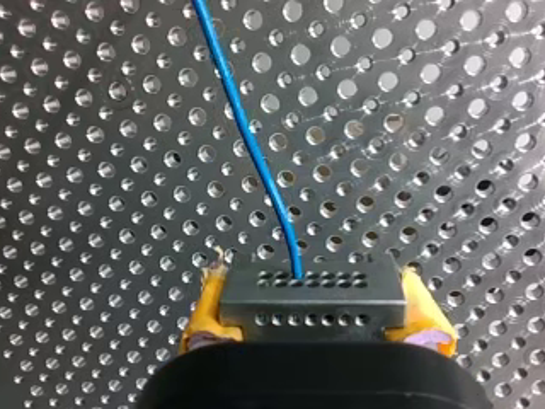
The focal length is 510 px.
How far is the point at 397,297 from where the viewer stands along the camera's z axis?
109 mm

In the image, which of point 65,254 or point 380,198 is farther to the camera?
point 65,254

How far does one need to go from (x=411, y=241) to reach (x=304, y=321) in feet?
0.576

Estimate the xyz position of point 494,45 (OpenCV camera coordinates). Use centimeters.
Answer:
(10.2, -7.3, 23.4)

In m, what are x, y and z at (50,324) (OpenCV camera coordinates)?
(-0.143, 0.077, 0.339)

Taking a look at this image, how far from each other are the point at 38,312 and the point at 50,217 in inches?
2.70

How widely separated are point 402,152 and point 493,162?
0.044m

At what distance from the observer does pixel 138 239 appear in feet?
0.998

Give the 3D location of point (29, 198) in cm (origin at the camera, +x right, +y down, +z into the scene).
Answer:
(-14.2, -0.3, 31.2)

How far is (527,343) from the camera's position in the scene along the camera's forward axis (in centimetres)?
27.3

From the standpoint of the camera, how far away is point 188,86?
0.888ft

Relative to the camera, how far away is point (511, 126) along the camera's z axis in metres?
0.242

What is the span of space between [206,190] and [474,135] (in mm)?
142

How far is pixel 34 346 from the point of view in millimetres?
346

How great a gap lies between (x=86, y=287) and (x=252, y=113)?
15.3cm

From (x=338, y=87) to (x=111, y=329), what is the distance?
205 millimetres

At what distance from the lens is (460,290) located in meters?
0.272

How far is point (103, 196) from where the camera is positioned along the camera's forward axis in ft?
0.986

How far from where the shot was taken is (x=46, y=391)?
1.166ft

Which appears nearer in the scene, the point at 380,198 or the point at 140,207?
the point at 380,198

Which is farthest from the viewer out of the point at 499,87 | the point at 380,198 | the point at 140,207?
the point at 140,207

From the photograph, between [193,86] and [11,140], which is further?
[11,140]

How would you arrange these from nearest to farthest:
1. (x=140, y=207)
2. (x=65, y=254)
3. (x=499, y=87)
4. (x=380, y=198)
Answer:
(x=499, y=87) < (x=380, y=198) < (x=140, y=207) < (x=65, y=254)
